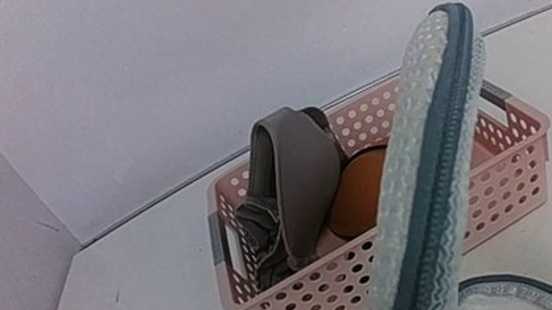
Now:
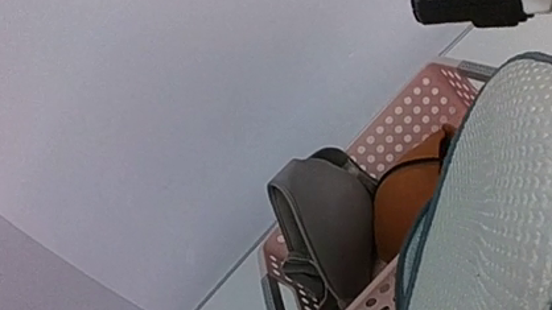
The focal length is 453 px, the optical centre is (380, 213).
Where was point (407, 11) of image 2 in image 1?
[410, 8]
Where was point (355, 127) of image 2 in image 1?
[322, 98]
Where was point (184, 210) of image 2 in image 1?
[129, 125]
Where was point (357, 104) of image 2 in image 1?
[331, 78]
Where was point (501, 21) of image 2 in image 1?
moved
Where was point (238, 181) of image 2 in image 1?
[192, 113]
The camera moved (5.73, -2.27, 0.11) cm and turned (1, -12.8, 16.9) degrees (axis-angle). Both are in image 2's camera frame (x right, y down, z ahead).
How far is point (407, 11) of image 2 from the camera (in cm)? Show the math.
Same point in image 1: (410, 8)
Lens distortion: too large to triangulate
Estimated depth ≈ 67.0 cm
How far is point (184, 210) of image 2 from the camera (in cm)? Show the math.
Same point in image 1: (129, 125)
Lens distortion: too large to triangulate
Estimated depth ≈ 72.7 cm
